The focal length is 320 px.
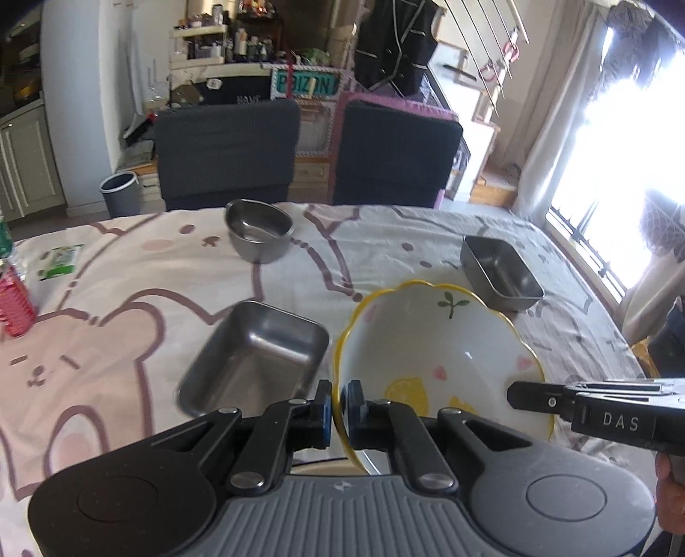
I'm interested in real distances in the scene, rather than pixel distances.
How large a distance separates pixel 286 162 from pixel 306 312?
60.7 centimetres

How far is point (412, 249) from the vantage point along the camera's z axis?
48.7 centimetres

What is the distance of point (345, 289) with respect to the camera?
0.405 metres

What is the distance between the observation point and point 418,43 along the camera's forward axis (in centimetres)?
126.7

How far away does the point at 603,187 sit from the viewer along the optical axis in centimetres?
181.0

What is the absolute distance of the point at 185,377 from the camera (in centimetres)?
24.4

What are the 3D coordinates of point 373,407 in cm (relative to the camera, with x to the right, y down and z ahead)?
(1.1, 3.2, 10.7)

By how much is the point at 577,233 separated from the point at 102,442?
10.044 feet

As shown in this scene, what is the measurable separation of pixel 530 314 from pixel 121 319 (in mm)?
568

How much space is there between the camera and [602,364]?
0.390 metres

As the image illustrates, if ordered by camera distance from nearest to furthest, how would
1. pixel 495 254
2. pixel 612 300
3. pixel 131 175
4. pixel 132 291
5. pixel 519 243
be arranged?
1. pixel 132 291
2. pixel 495 254
3. pixel 519 243
4. pixel 131 175
5. pixel 612 300

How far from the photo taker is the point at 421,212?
1.870ft

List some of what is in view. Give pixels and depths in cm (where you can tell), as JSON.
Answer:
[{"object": "rectangular steel tray", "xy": [257, 356], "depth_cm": 32.1}, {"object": "round steel bowl", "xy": [259, 229], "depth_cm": 44.8}, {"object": "white ceramic bowl", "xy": [433, 343], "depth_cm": 20.9}, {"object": "green packet", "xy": [58, 262]}, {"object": "red ribbed container", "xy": [15, 302]}]

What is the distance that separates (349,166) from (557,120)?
2.245 meters

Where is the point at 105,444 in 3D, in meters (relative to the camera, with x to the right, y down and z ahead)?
(-0.224, 0.124, 0.223)

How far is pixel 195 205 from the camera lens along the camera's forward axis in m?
0.797

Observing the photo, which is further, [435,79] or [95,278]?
[435,79]

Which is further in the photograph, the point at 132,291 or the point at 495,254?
the point at 495,254
